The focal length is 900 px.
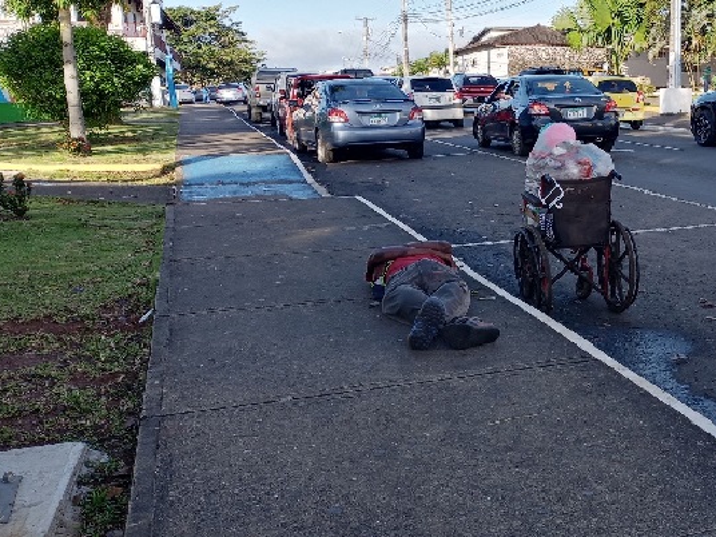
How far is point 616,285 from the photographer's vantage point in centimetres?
635

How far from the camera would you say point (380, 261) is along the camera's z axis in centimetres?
653

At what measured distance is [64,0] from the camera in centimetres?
1829

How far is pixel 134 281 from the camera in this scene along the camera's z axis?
7663mm

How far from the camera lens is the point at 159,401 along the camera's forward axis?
4.80 meters

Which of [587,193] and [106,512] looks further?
[587,193]

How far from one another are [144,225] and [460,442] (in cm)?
736

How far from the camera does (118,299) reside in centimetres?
707

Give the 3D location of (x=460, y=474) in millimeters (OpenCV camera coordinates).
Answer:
(433, 875, 3819)

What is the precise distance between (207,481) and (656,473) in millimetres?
1893

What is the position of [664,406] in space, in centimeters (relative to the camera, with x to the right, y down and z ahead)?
(152, 68, 445)

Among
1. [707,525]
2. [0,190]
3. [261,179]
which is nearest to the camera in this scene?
[707,525]

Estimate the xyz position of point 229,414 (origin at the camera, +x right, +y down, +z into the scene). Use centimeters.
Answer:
(-66, 75, 460)

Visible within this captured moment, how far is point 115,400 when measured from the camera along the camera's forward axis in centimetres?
495

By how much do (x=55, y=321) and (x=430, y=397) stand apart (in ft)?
10.1

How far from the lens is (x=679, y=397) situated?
471 centimetres

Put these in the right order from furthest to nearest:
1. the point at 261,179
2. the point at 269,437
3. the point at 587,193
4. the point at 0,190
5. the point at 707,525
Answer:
the point at 261,179
the point at 0,190
the point at 587,193
the point at 269,437
the point at 707,525

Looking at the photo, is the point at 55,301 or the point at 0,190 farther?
the point at 0,190

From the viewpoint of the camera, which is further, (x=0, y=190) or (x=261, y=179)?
(x=261, y=179)

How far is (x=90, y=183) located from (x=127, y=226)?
4.97 meters

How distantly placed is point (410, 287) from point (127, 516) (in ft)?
9.14

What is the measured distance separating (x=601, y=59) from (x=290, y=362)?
213ft

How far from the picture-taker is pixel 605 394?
4659mm
